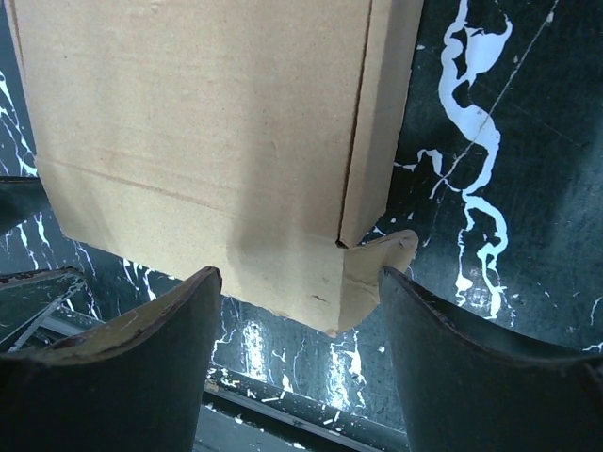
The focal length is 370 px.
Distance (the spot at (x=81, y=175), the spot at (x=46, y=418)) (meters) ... 0.161
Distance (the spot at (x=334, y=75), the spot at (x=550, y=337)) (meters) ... 0.145
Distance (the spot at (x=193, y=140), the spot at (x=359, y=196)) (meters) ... 0.070
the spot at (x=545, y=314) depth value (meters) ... 0.158
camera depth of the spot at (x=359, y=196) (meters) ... 0.124
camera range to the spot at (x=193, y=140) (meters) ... 0.146
